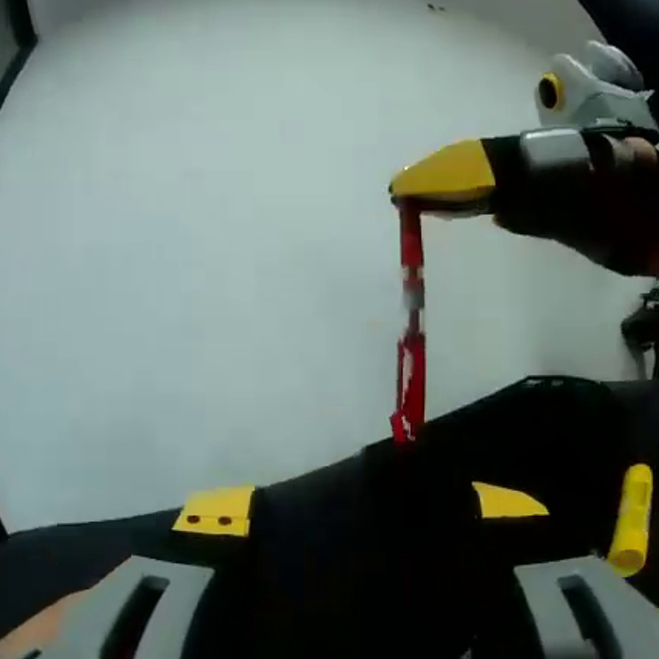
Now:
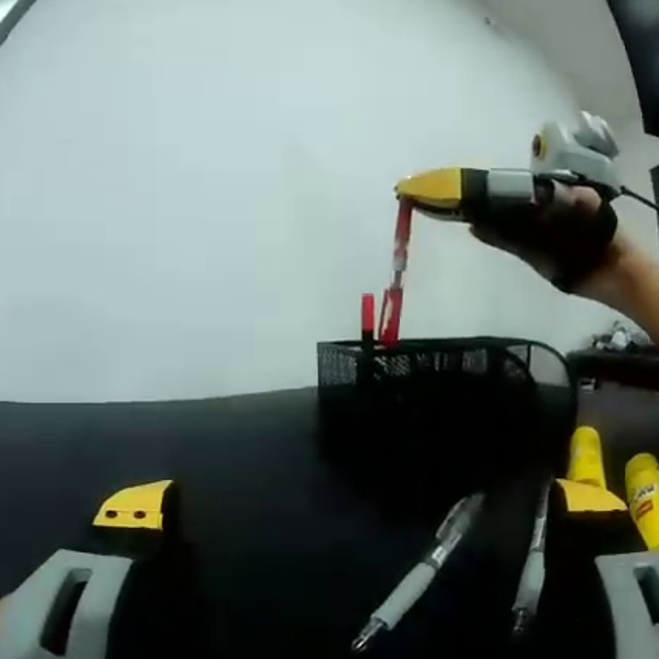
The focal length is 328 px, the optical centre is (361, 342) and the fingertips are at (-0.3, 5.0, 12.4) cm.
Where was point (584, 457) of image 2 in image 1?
[629, 514]
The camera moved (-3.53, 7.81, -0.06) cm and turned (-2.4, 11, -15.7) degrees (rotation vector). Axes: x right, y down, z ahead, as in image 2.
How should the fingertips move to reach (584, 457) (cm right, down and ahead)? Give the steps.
Same point in image 1: (629, 514)
Lens distortion: too large to triangulate
Depth by eye ≈ 18.1 cm
Right of the camera ≈ 15.7 cm
Down from the camera ≈ 8.1 cm
From the fingertips = (right, down, depth) − fingertips = (15.7, 8.1, 18.1) − (-0.3, 5.0, 12.4) = (16.0, 3.1, 5.7) cm
If I closed now, would that point be between the fingertips? no
